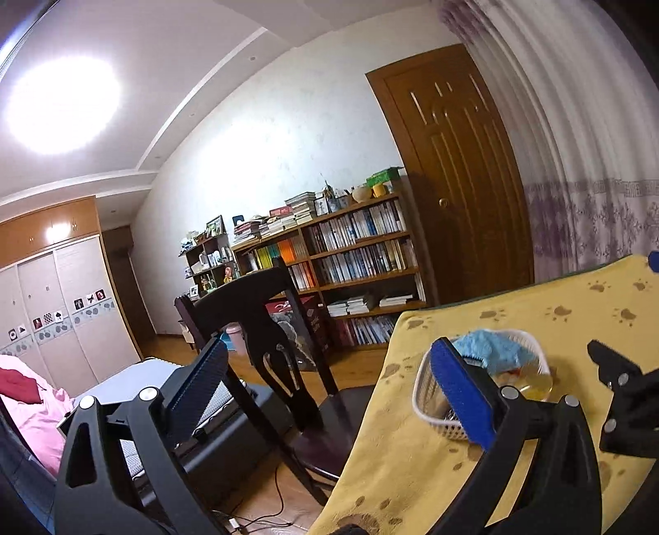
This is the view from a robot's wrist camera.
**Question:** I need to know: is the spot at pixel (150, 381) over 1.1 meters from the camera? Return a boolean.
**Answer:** True

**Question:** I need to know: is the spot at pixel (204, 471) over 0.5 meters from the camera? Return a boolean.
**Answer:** True

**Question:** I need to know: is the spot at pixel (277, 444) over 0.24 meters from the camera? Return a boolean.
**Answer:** True

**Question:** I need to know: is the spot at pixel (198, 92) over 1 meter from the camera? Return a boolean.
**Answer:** True

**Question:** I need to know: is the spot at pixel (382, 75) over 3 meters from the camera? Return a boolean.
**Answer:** False

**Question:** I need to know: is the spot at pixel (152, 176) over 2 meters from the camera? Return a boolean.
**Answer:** True

